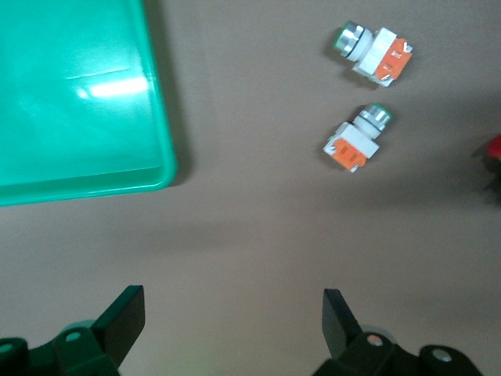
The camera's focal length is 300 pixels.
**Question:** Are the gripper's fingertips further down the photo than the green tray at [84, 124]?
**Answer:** Yes.

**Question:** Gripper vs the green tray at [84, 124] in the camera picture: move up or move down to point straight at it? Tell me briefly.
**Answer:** Move up in the image.

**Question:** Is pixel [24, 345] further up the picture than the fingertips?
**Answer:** No.

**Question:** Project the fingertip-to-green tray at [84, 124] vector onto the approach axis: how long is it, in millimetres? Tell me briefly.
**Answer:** Approximately 181 millimeters.

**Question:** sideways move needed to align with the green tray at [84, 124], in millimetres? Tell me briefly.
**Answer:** That's 178 millimeters left.

